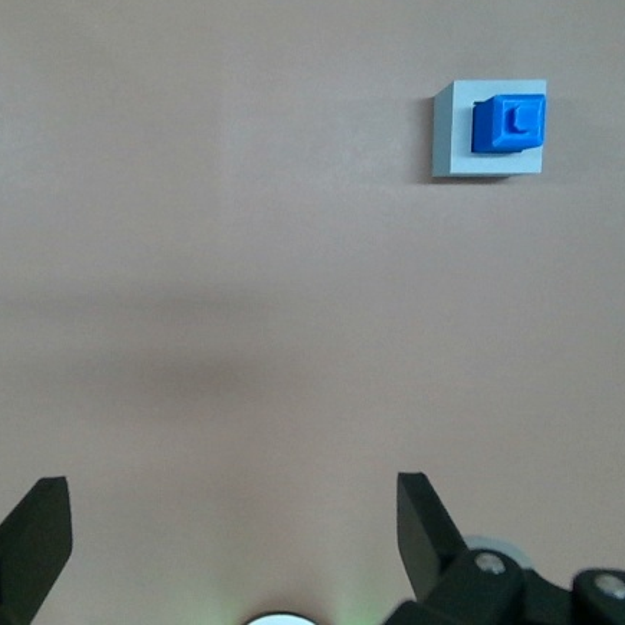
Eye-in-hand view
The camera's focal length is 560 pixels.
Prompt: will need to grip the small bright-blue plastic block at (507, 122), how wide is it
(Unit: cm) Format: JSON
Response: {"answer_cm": 6.4}

